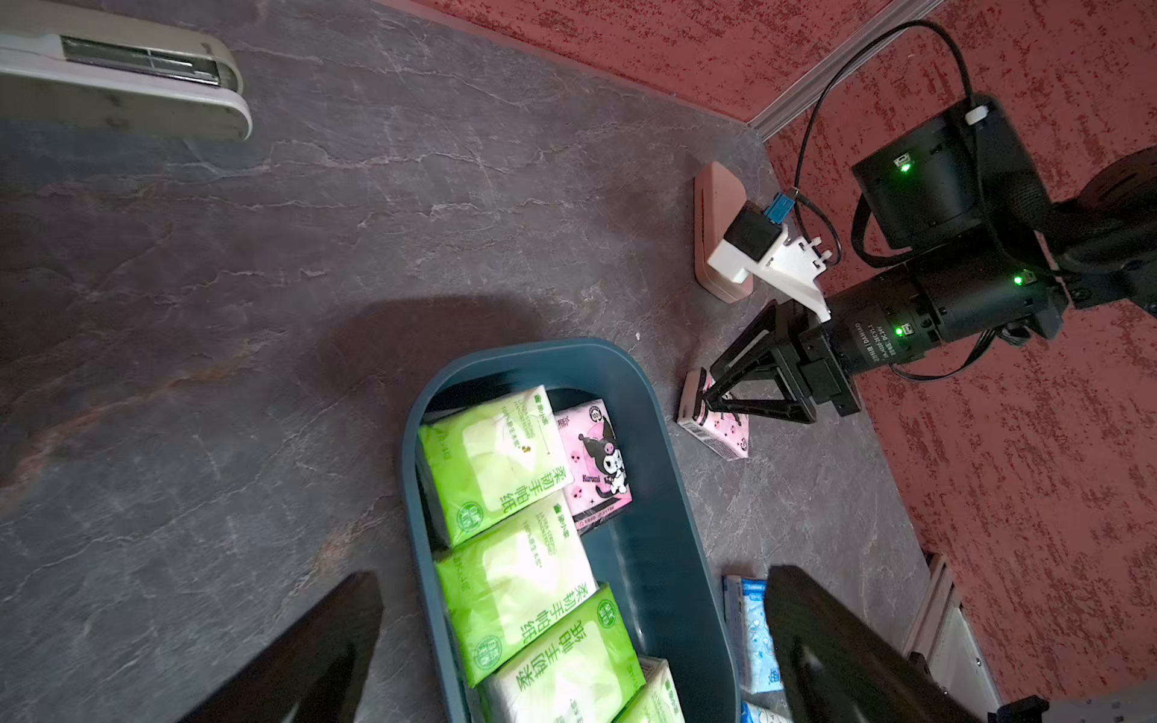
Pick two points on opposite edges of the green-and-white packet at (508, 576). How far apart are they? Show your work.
Actual span ≈ 5.1 cm
Opposite edges: (484, 533), (541, 633)
Apparent span = sqrt((541 - 484)^2 + (633 - 533)^2) = 115 px
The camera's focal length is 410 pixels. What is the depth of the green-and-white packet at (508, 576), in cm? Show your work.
Depth = focal length * actual span / apparent span = 410 * 5.1 / 115 = 18.2 cm
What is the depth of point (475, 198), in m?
0.313
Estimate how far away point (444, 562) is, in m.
0.177
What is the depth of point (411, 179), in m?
0.284
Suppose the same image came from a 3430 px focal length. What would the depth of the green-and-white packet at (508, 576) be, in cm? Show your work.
Depth = focal length * actual span / apparent span = 3430 * 5.1 / 115 = 152.1 cm
